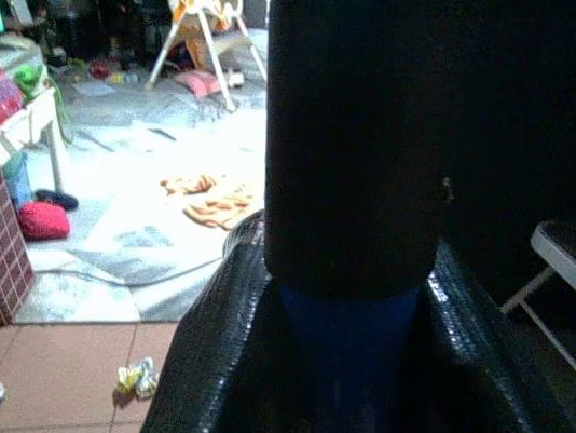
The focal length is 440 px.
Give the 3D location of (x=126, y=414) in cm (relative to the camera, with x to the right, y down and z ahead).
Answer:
(-34.1, 41.6, 94.2)

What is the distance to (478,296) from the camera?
0.208ft

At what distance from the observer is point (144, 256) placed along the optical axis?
1367mm

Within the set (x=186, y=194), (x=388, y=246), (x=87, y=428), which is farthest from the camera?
(x=186, y=194)

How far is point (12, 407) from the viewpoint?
936mm

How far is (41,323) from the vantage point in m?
1.124

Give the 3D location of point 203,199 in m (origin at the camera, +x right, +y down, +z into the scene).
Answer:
(-0.311, -0.065, 1.616)

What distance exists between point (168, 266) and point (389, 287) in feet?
4.391

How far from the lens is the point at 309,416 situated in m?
0.068

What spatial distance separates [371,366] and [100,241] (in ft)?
4.864

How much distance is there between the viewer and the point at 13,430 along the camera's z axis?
900mm

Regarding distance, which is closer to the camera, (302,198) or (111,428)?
(302,198)

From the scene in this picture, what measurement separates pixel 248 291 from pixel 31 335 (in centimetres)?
123.8

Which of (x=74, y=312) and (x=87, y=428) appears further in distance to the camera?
(x=74, y=312)

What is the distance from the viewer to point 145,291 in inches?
48.95

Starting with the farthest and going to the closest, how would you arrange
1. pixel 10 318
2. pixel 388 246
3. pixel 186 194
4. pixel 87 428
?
pixel 186 194 → pixel 10 318 → pixel 87 428 → pixel 388 246

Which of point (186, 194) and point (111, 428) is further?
point (186, 194)

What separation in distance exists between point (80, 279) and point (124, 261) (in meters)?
0.131

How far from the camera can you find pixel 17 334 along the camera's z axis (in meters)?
1.091

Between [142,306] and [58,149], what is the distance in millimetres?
684

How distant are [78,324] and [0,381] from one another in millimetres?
199

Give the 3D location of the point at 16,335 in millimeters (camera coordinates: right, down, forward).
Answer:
(-666, 290, 1088)

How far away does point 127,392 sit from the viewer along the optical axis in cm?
98.3
